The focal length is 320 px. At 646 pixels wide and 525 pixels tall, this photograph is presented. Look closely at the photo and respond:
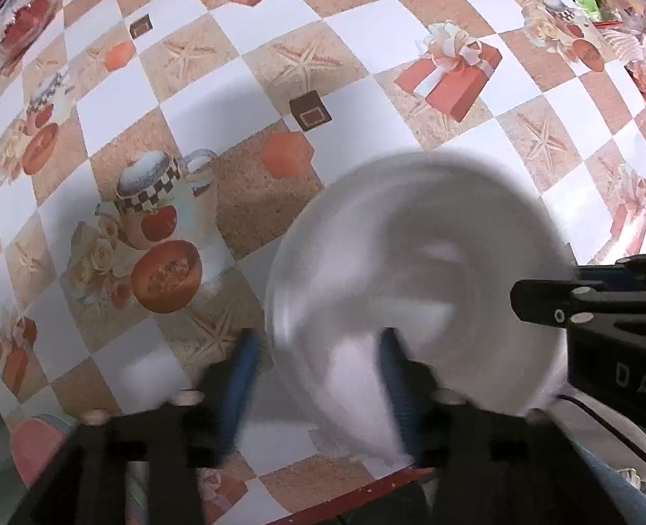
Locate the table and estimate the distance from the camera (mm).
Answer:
[231, 58], 176 mm

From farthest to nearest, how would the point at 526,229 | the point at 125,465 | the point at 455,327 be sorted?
the point at 455,327 → the point at 526,229 → the point at 125,465

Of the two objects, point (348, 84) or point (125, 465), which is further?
point (348, 84)

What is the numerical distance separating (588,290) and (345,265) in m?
0.10

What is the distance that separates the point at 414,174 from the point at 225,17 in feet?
0.63

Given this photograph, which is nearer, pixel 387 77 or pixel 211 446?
pixel 211 446

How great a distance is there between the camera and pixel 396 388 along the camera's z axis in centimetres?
8.7

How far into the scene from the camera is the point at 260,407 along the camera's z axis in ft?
0.56

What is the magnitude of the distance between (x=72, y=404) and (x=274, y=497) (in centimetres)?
16.6

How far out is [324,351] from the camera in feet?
0.42

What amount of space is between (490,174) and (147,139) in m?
0.20

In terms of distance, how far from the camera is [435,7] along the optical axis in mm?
179

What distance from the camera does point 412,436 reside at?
7.3 centimetres

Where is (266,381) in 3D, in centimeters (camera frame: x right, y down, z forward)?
(-3.2, 6.8, 17.2)

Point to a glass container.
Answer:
(23, 21)

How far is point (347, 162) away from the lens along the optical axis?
176 mm

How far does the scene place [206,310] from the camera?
17.3 centimetres

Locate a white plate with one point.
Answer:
(408, 276)

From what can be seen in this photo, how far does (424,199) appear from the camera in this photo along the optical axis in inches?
5.08

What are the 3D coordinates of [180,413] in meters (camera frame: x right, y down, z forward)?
(-0.036, 0.039, 0.069)
